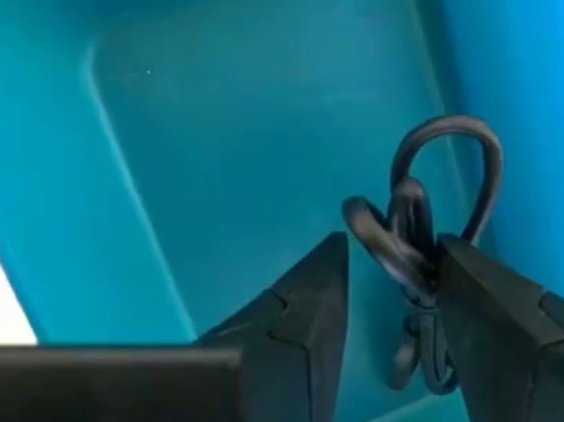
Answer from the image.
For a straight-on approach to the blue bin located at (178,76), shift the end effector 0.065 metres left and 0.034 metres up.
